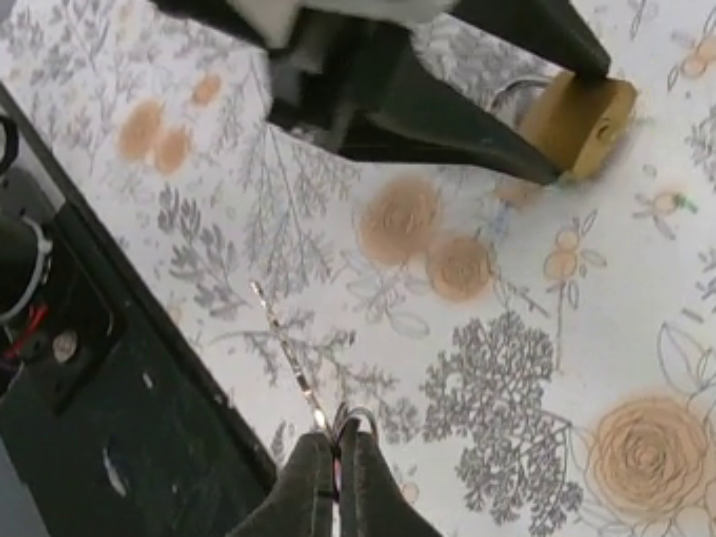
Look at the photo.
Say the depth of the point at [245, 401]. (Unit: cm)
37.6 cm
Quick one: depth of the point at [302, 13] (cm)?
20.1 cm
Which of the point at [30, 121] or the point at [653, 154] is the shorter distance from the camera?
The point at [653, 154]
